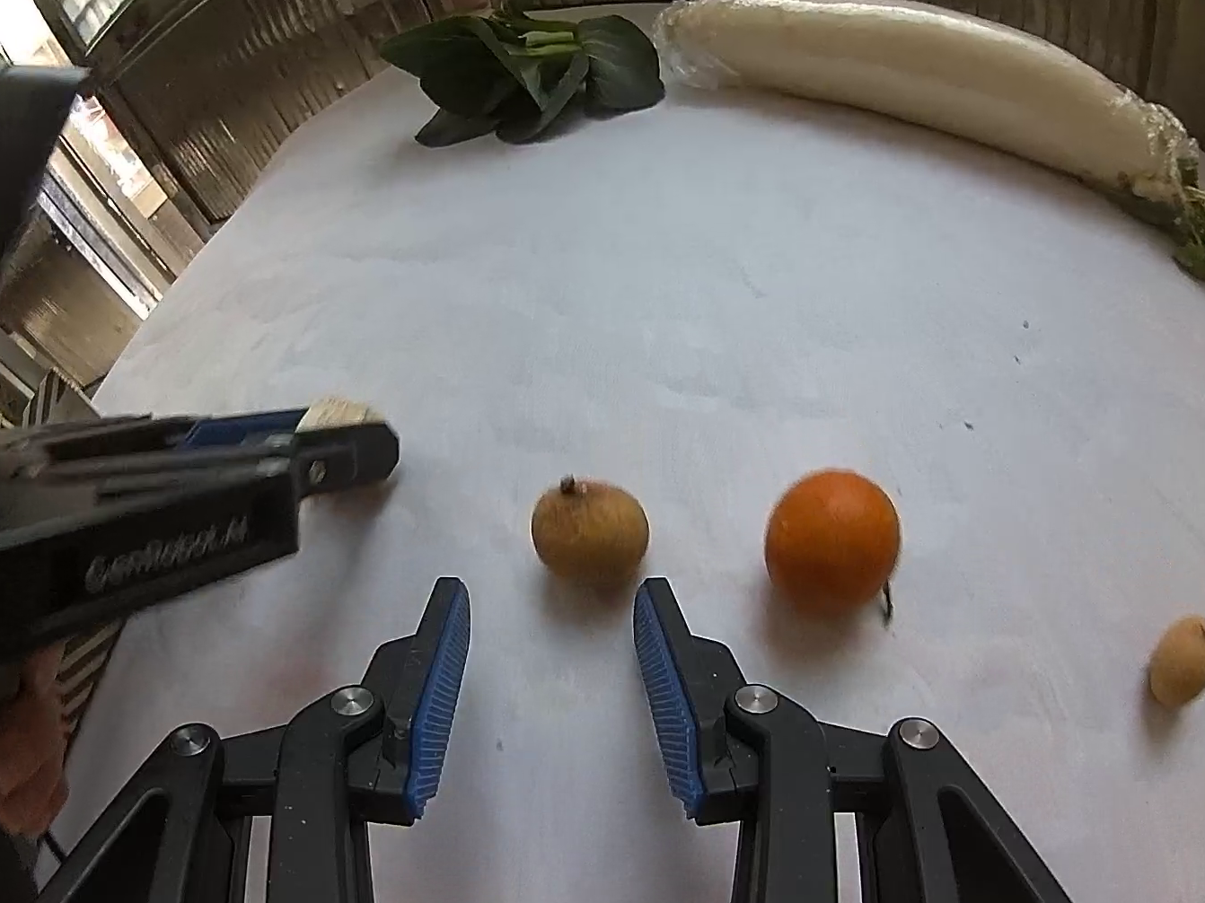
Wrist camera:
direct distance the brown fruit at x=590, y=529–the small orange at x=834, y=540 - 5 centimetres.
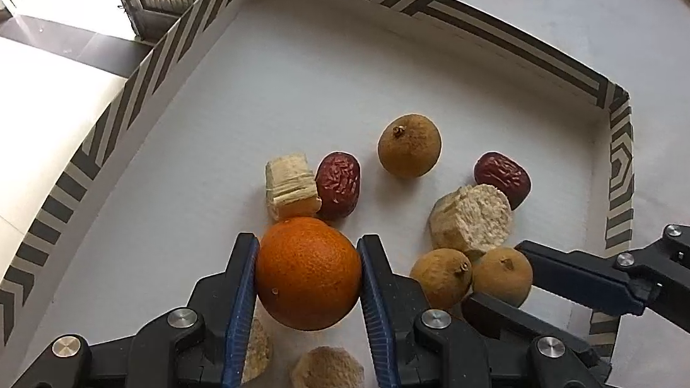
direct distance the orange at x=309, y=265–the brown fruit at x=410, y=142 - 7 centimetres.
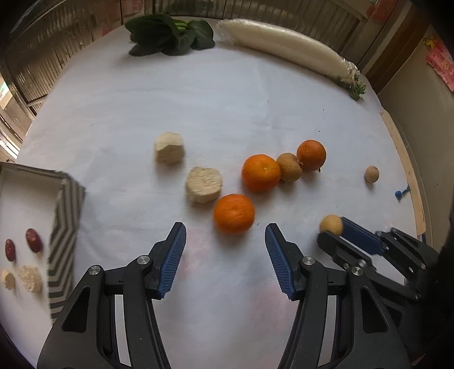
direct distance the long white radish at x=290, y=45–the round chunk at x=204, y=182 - 31 centimetres.
